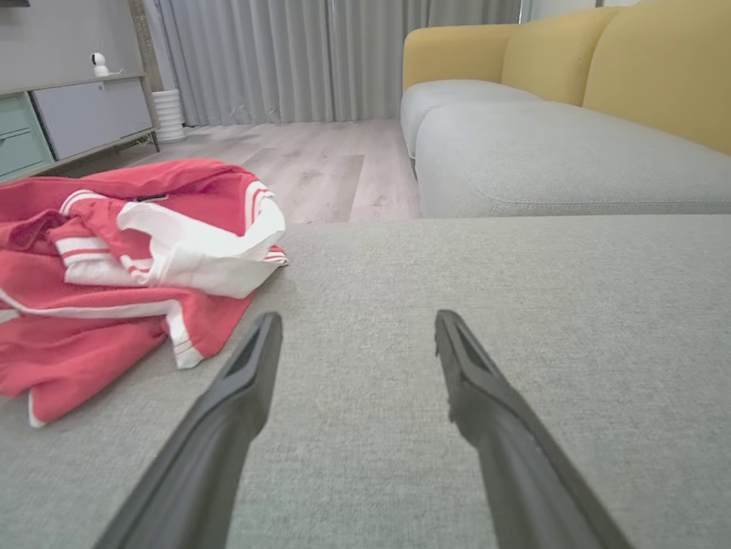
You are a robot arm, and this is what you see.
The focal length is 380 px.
In this picture, how far from the camera is point [503, 160]? Round it. Spell it out.
Seventy-one centimetres
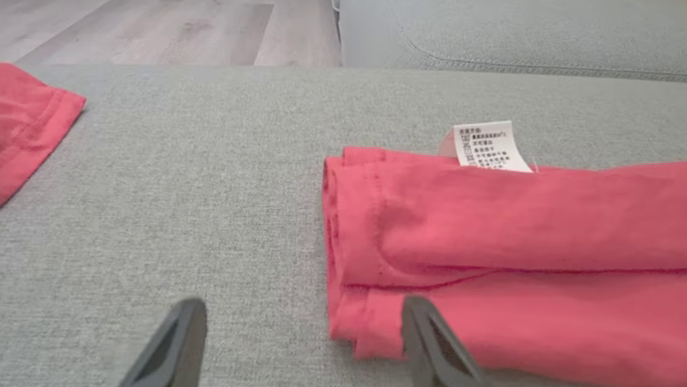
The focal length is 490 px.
In this picture, how far from the camera is point [566, 193]? Round it. Spell it out.
Nineteen centimetres
